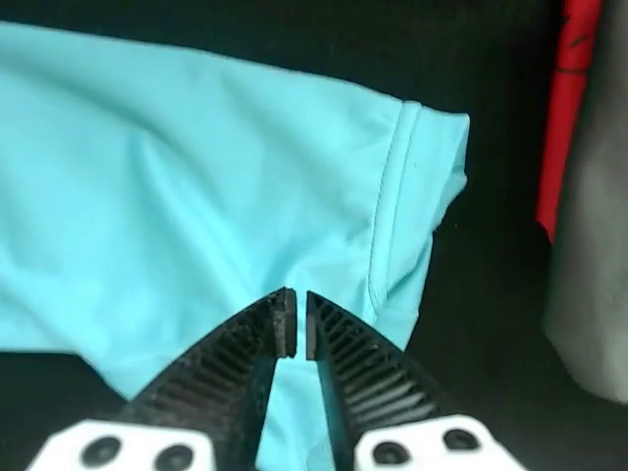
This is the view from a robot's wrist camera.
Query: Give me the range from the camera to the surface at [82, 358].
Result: about 21.1 cm
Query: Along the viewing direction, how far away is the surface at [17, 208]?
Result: about 19.5 cm
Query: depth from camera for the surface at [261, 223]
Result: about 20.2 cm
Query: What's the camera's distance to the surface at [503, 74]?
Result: about 20.6 cm
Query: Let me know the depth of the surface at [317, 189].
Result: about 19.9 cm
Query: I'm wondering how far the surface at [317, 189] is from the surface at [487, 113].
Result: about 8.7 cm
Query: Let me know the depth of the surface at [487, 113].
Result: about 20.8 cm
